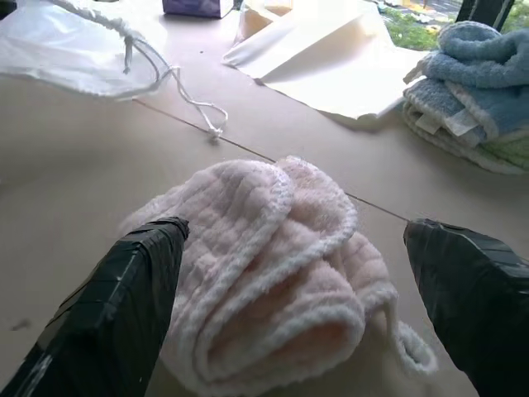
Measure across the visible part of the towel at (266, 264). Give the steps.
Actual span ~ 12.1 cm
Endpoints: (232, 160), (305, 378)
Span in pixels = sqrt((305 - 232)**2 + (378 - 160)**2) = 230 px
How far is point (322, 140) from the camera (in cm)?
32.0
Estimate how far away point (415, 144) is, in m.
0.319
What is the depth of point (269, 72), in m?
0.413
